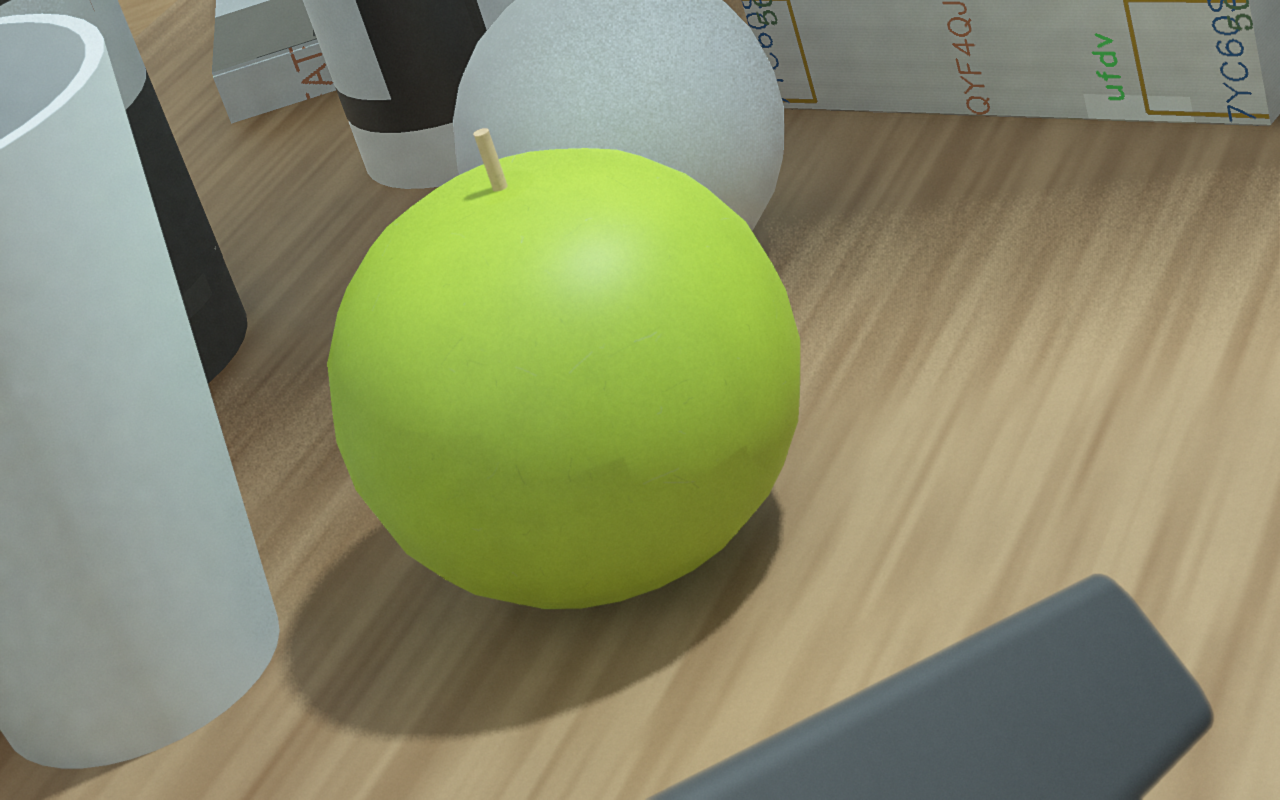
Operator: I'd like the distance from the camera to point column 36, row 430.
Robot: 404 millimetres
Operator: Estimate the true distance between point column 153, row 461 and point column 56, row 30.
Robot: 73 millimetres
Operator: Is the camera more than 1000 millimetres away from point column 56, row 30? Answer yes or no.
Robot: No
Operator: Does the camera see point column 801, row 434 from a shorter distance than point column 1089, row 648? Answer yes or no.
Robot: No
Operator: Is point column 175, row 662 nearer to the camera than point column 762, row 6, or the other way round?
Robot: Point column 175, row 662
